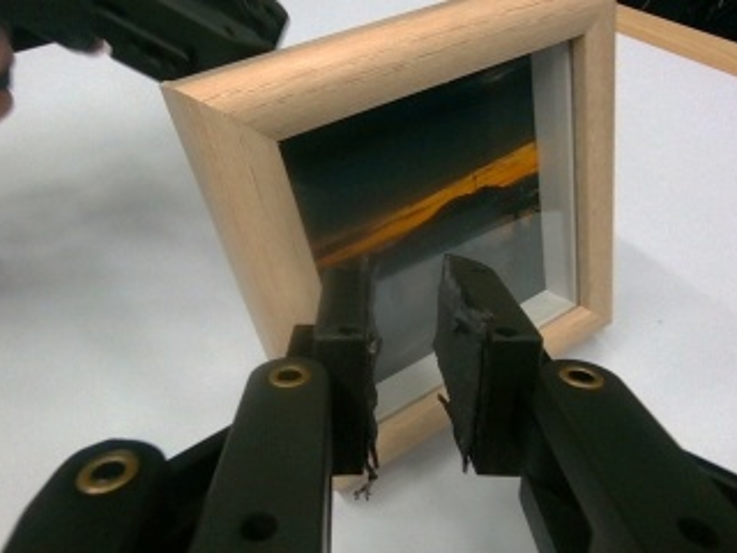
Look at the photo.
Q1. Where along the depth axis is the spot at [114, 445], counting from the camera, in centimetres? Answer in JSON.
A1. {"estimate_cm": 6.1}

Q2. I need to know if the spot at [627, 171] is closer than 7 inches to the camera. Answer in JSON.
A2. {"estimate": false}

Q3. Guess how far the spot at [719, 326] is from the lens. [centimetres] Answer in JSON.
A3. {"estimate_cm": 19.9}

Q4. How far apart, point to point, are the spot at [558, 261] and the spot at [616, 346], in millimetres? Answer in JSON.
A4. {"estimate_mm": 48}

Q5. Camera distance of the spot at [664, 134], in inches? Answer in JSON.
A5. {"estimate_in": 11.2}

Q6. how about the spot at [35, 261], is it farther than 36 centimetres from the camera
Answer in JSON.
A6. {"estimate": false}

